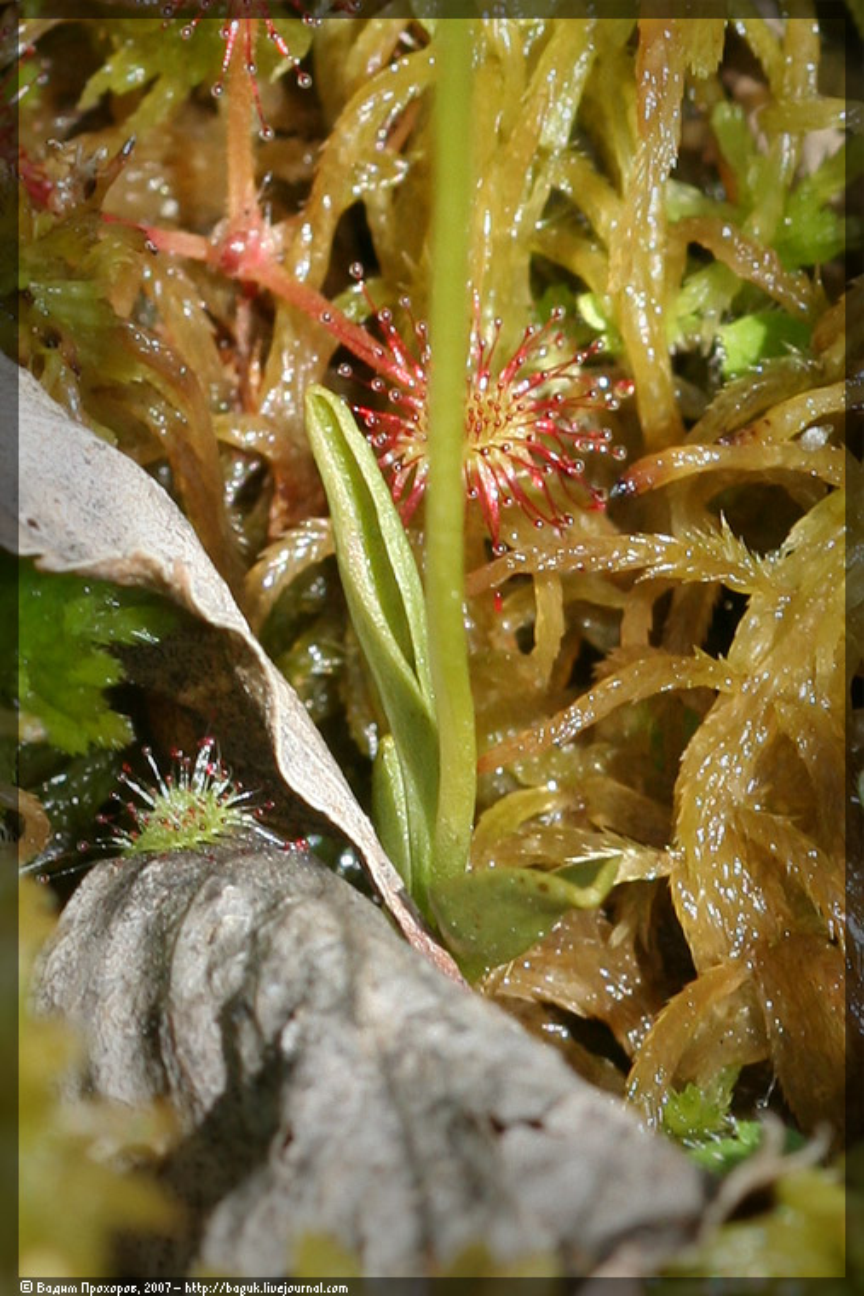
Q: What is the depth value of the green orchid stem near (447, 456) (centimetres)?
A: 7.5cm
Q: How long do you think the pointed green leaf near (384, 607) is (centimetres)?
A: 2.4cm
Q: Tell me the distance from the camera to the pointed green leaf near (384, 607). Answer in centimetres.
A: 8.8cm
